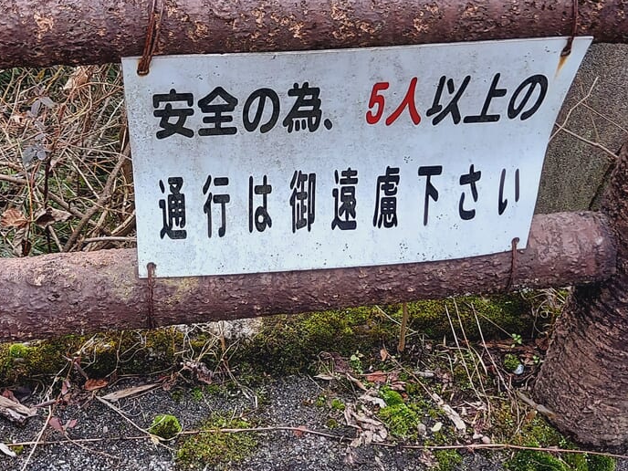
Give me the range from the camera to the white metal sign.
~84 centimeters.
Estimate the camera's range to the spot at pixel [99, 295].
~87 centimeters.
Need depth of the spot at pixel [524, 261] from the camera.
~91 centimeters.
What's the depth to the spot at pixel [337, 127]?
~83 centimeters.
